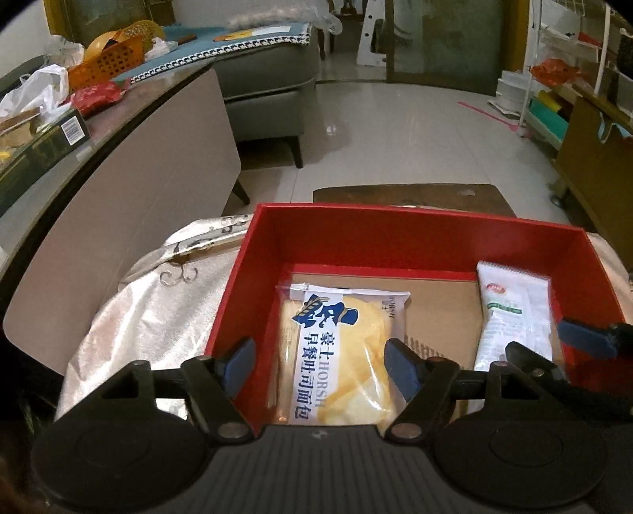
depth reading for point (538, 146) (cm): 90.0
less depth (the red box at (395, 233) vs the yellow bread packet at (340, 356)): yellow bread packet
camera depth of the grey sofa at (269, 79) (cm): 57.9
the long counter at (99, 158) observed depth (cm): 22.9
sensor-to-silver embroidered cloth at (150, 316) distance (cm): 22.8
